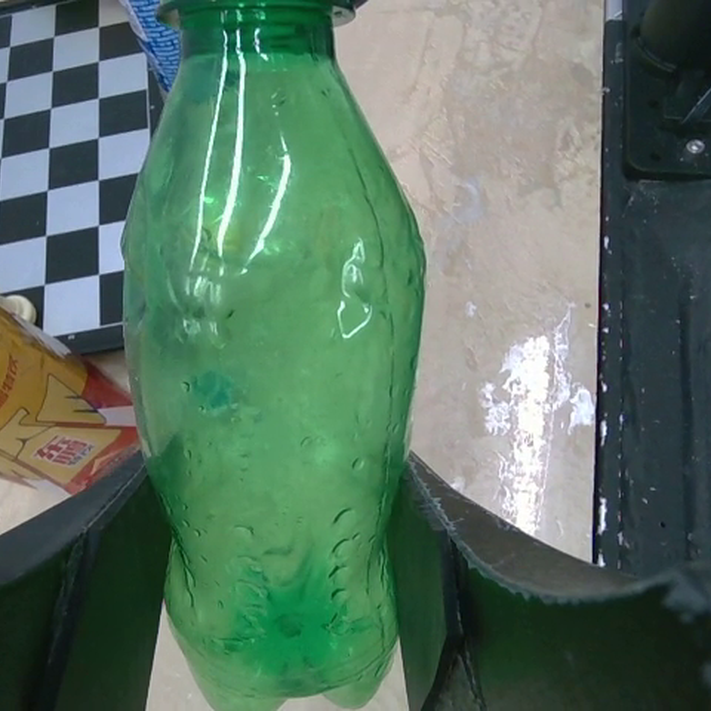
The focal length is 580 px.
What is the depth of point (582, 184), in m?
0.355
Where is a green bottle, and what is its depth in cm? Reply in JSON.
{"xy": [274, 251], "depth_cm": 8.3}
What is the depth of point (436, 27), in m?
0.414
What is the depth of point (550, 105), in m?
0.378
